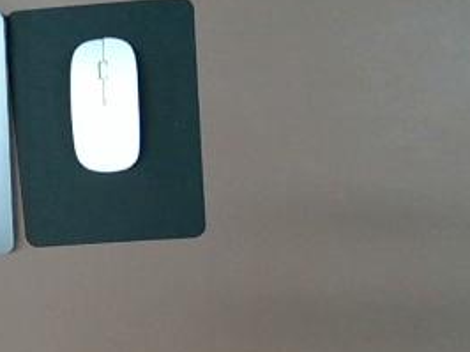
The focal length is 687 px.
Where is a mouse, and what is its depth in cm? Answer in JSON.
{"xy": [105, 105], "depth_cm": 59.4}
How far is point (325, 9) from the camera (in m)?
0.581
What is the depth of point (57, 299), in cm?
63.7
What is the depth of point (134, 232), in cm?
62.2
